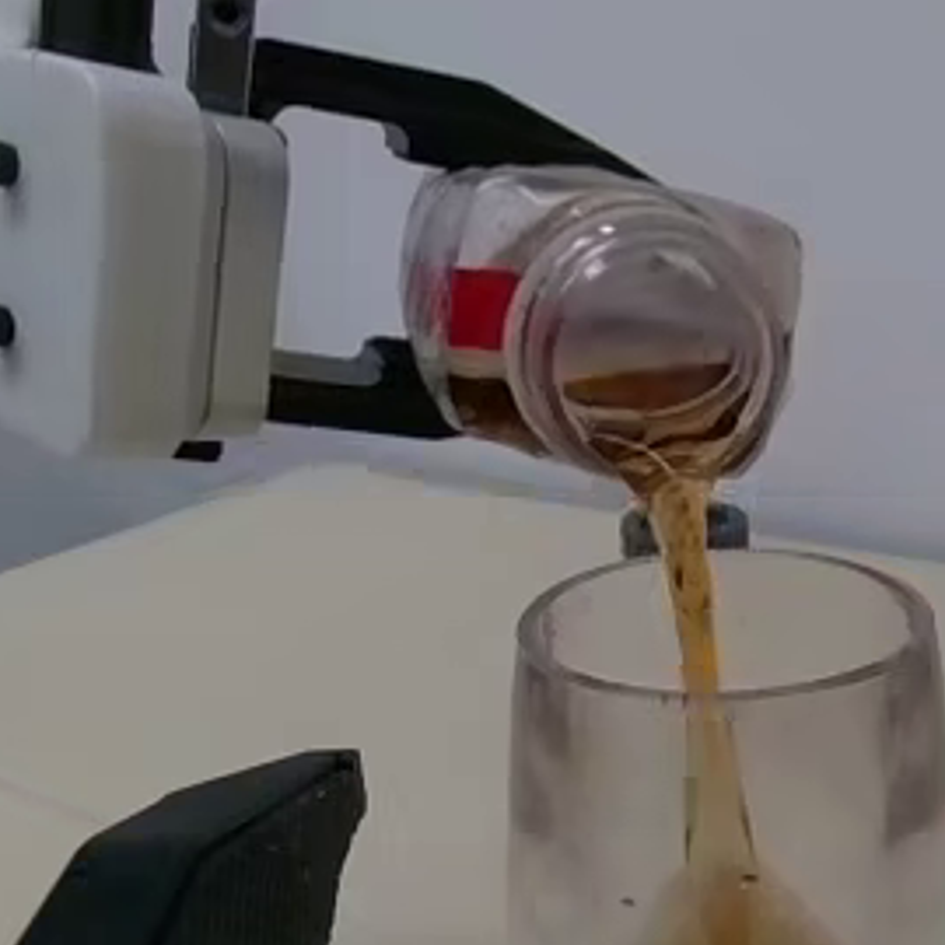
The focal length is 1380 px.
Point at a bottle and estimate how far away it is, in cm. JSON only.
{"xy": [600, 316], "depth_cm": 18.3}
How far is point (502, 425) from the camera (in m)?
0.20
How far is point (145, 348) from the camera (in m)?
0.18
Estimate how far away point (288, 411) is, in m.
0.21
